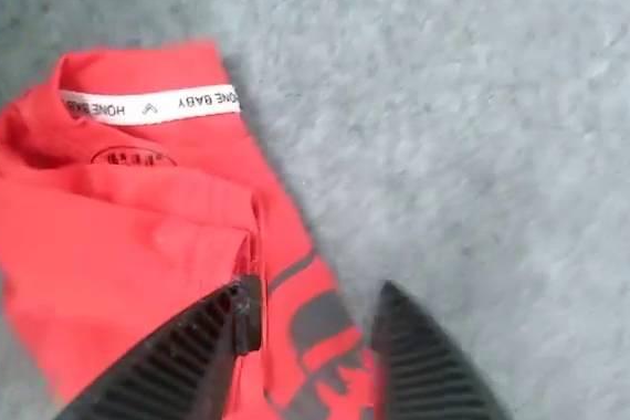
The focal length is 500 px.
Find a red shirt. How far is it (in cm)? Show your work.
Pixel: (124, 192)
Edge pixels: (34, 357), (300, 219)
Apparent span = sqrt((300 - 34)**2 + (357 - 219)**2) = 300 px
Real span ~ 12.2 cm
Distance from the camera = focal length * real span / apparent span = 500 * 12.2 / 300 = 20.3 cm
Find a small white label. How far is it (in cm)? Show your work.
Pixel: (154, 108)
Edge pixels: (68, 108), (239, 103)
Apparent span = sqrt((239 - 68)**2 + (108 - 103)**2) = 171 px
Real span ~ 6.4 cm
Distance from the camera = focal length * real span / apparent span = 500 * 6.4 / 171 = 18.7 cm
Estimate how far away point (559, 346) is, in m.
0.25
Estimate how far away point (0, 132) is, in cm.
18.6
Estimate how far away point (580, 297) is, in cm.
25.0
